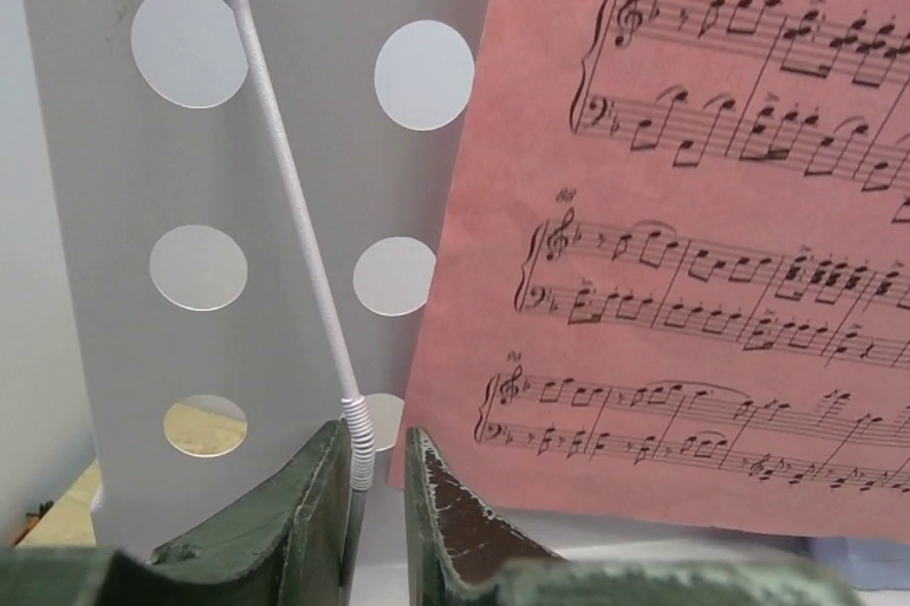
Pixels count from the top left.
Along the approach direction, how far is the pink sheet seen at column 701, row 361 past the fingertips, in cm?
1.0 cm
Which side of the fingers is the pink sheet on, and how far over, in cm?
Right 7.8 cm
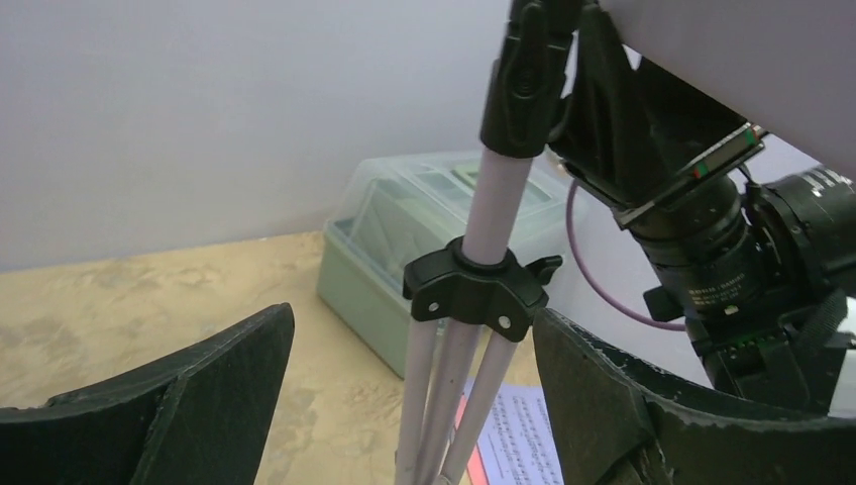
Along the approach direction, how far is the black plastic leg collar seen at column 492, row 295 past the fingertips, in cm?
2.8 cm
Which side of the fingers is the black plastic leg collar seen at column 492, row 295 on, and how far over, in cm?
Right 3.2 cm
